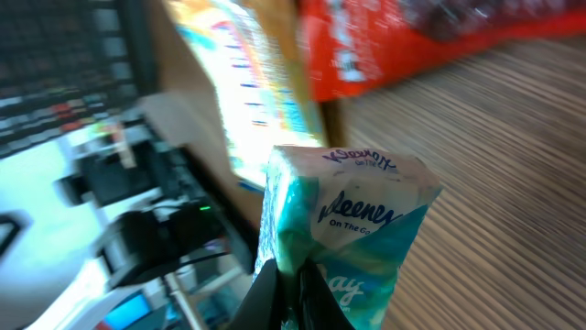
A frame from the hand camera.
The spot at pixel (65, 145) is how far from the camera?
220.1 cm.
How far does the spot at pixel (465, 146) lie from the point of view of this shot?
14.2 cm.
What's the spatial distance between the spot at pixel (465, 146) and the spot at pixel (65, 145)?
271.6 cm.
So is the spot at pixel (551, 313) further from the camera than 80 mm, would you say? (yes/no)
Yes.
